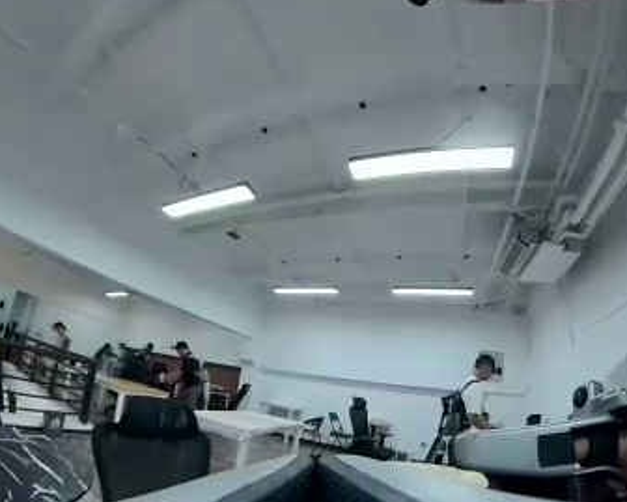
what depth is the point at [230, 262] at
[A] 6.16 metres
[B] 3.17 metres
[A]

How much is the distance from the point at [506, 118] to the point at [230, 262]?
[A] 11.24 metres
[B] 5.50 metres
[B]

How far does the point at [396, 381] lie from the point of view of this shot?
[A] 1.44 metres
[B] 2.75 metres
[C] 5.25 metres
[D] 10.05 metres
[C]

